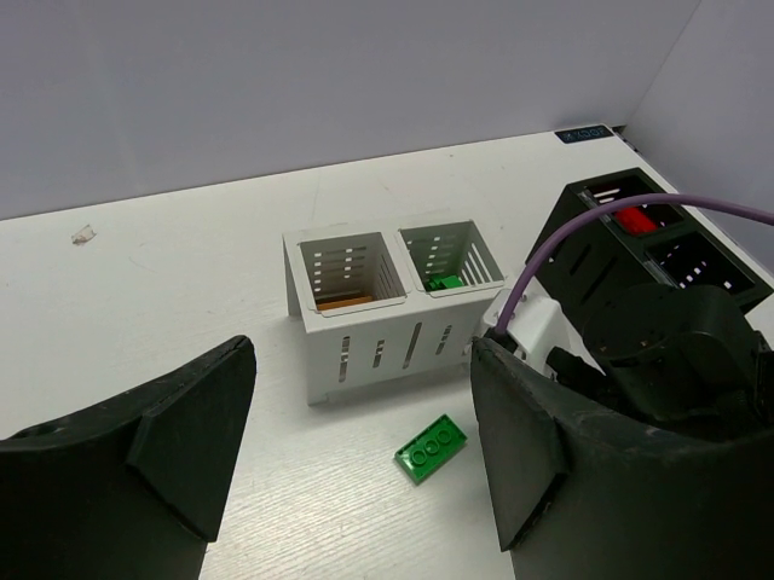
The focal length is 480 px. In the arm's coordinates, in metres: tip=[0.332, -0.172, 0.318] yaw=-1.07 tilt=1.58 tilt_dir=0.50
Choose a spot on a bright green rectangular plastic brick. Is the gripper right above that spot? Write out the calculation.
Bright green rectangular plastic brick: at (442, 440)
Spot straight below the gripper: (323, 553)
Error right in the image ≈ 0.102 m
Error up in the image ≈ 0.095 m
Image right, in the arm's axes = (cos(yaw), sin(yaw)) = (cos(-1.07), sin(-1.07)) = (0.480, -0.877)
Image up, in the arm's axes = (-sin(yaw), cos(yaw)) = (0.877, 0.480)
Move = error right × image right + error up × image up = 0.102 × (0.480, -0.877) + 0.095 × (0.877, 0.480) = (0.132, -0.044) m
New position = tip + move = (0.332, -0.172) + (0.132, -0.044) = (0.464, -0.216) m
Distance to move = √(0.132² + (-0.044)²) = 0.139 m
Lined up (within 0.02 m)? 0.139 ≥ 0.02, so no
